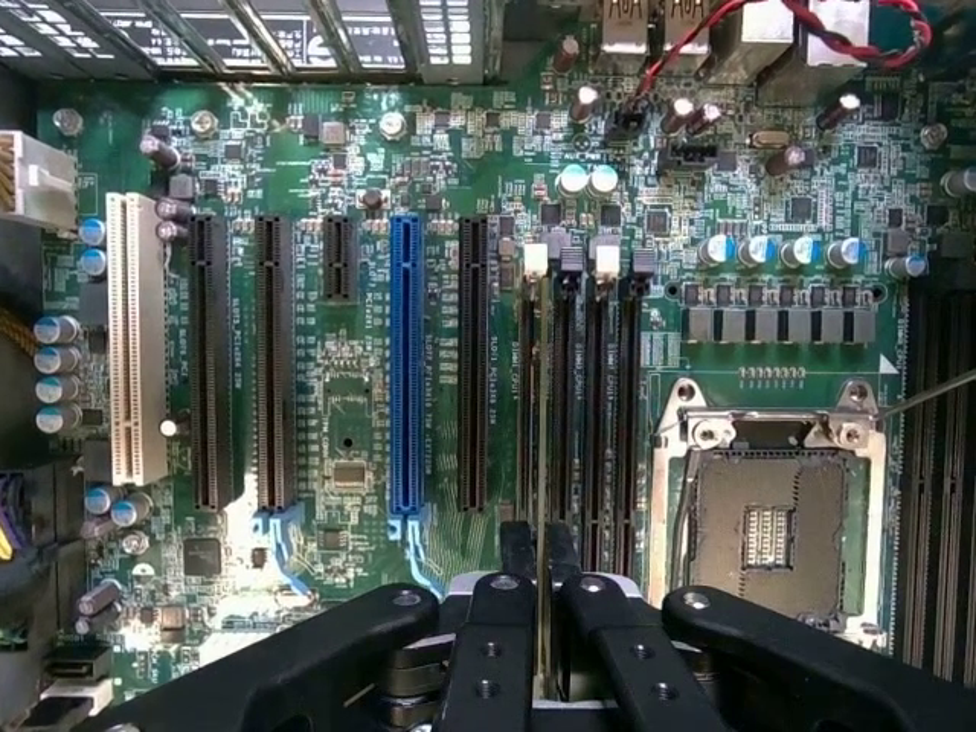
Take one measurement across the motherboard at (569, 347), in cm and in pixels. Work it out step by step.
True size ≈ 26.5 cm
Edge pixels: (55, 381), (906, 326)
Size in pixels = √((906 - 55)² + (381 - 326)²) = 853 px
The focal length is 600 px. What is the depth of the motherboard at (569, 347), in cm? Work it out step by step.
Distance = focal length × true size / size in pixels = 600 × 26.5 / 853 = 18.6 cm
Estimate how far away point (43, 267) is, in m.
0.182
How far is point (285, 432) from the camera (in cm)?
18.2
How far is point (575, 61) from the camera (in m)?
0.182
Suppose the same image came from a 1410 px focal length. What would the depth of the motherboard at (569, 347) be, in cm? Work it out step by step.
Distance = focal length × true size / size in pixels = 1410 × 26.5 / 853 = 43.8 cm
